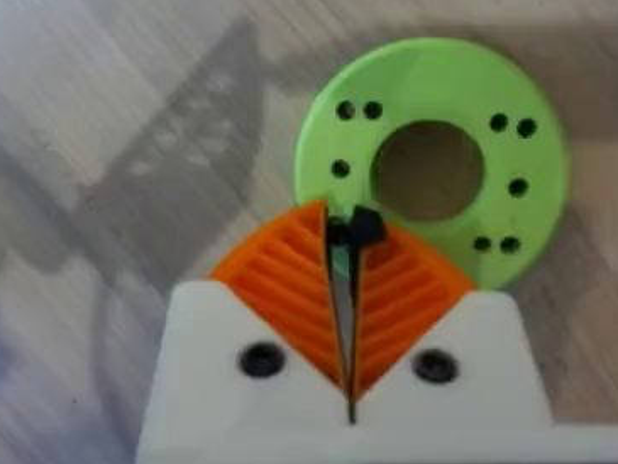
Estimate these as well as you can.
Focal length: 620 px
Camera-to-spot at pixel (36, 21) range, in inches? Return JSON.
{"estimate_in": 8.8}

What's the distance to the spot at pixel (610, 209) from the camera position, in inches? Return JSON.
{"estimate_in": 8.2}

So which is further, the spot at pixel (427, 78) or the spot at pixel (165, 281)? Return JSON.
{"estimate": "spot at pixel (165, 281)"}

From where this photo was taken, how far away is the spot at pixel (93, 185), in inches? Return JSON.
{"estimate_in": 9.3}

How far would I have to move to get from the spot at pixel (163, 27) to the spot at pixel (165, 281) in a straight line, in inches? Return JSON.
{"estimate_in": 3.7}

Looking at this photo, what's the depth of the spot at pixel (593, 273), in inches? Return JSON.
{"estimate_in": 8.4}

Depth reading at the spot at pixel (163, 27), in inches? Return JSON.
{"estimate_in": 8.6}

